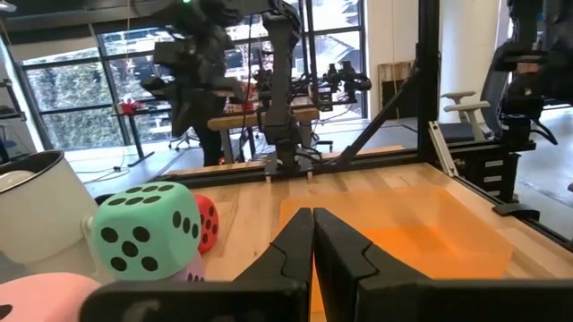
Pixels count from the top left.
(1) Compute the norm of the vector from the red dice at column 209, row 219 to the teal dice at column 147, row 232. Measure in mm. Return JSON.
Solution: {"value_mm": 214}
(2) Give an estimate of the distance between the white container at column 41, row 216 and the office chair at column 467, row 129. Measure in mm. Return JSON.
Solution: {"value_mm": 2299}
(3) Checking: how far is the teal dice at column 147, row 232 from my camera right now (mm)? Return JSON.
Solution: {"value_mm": 267}
